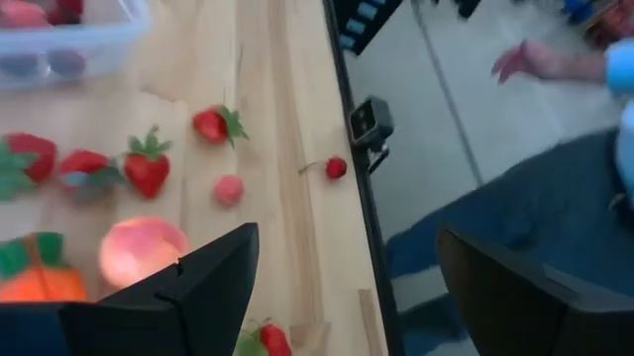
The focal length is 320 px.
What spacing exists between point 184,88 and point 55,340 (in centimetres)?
32.7

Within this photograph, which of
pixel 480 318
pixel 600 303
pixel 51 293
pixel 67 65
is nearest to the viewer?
pixel 600 303

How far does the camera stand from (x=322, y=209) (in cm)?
34.6

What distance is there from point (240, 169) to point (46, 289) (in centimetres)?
16.9

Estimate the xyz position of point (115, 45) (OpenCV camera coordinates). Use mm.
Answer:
(-169, -112, 262)

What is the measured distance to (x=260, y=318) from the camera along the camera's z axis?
0.269m

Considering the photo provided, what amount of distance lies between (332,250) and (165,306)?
285mm

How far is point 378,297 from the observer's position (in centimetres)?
34.1

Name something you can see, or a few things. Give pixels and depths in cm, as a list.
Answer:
- tupperware (68,44): 23.0 cm
- round fruit (141,251): 22.7 cm

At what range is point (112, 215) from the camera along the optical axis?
24.3 centimetres

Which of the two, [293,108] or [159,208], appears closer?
[159,208]

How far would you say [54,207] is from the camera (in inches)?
8.97

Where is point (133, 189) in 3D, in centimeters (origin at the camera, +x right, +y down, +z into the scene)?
(-15.0, 0.7, 25.5)

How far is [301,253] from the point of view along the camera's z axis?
314 millimetres

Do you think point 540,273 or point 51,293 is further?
point 51,293

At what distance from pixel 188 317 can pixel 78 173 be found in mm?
222

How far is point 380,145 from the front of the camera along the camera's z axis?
1.241 feet

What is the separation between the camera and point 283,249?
1.002ft
